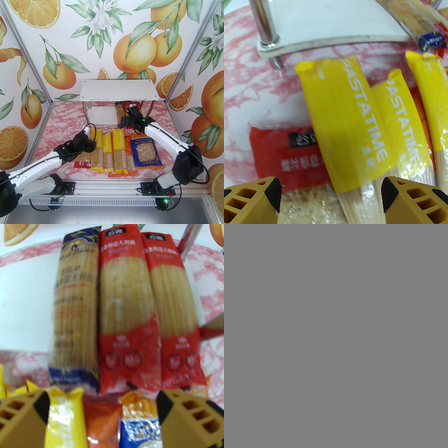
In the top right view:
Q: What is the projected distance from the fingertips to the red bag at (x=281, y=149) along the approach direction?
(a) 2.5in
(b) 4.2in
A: a
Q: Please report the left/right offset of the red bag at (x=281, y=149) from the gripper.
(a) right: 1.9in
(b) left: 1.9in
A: b
